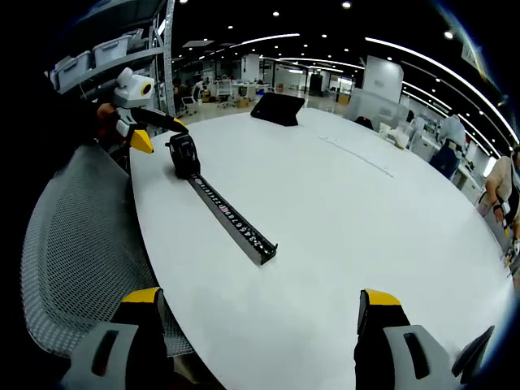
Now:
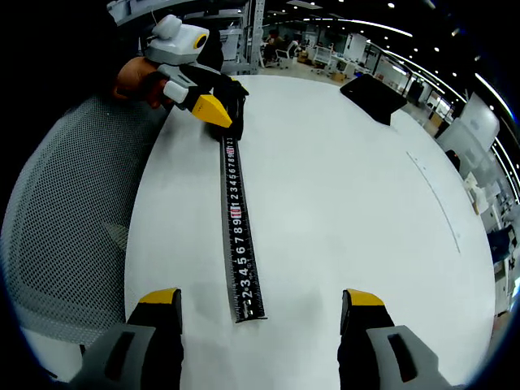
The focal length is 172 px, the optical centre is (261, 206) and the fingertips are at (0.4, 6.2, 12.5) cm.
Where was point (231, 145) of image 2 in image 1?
[197, 177]
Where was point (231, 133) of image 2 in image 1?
[191, 170]
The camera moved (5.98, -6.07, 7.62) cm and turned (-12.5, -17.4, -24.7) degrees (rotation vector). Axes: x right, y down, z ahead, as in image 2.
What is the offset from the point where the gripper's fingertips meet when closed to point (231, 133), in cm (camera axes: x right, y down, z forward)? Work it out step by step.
Match in image 1: (191, 170)
Lens distortion: small
Without the rotation = (191, 170) rotated by (12.5, 17.4, 24.7) degrees = (272, 116)
Parallax in x = 272 − 231 = 41 px
Pixels from centre = 272 − 261 = 11 px
Depth = (focal length × move right − pixels from centre × move ahead) / parallax = (172 × 5.98 − 11 × 7.62) / 41 = (1028.56 − 83.82) / 41 = 944.74 / 41 = 23.0 cm
Right of the camera ≈ -4.4 cm
Down from the camera ≈ -10.6 cm
From the fingertips = (right, down, depth) − fingertips = (-4.4, -10.6, 23.0) − (0.4, 6.2, 12.5) = (-4.8, -16.8, 10.5) cm
Between the fingers? no
